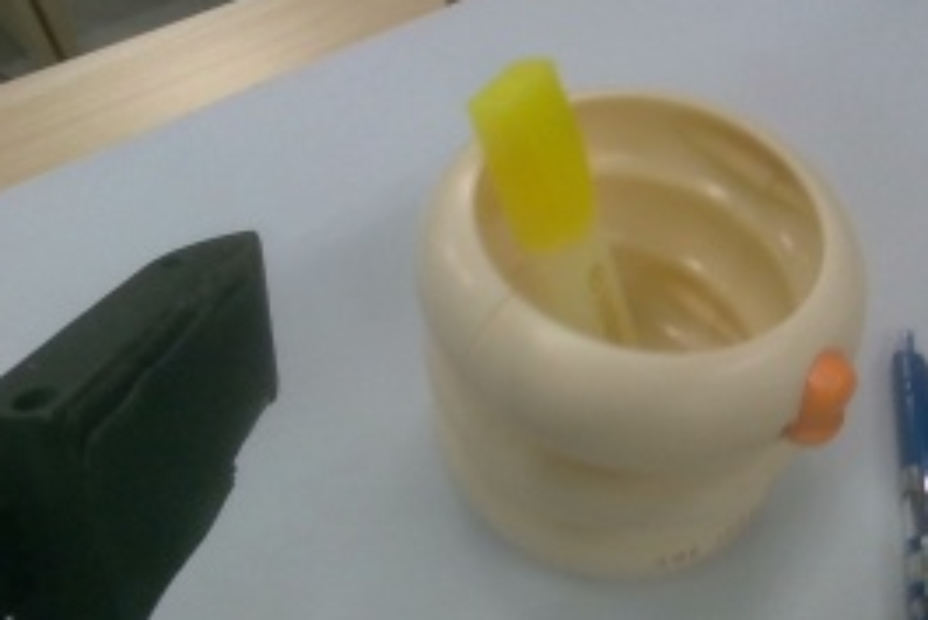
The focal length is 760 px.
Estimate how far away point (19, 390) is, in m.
0.061
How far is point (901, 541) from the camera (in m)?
0.220
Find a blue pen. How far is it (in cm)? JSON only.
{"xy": [919, 394], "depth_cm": 24.3}
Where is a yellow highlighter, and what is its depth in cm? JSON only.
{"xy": [527, 127], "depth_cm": 16.5}
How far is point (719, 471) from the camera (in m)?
0.162
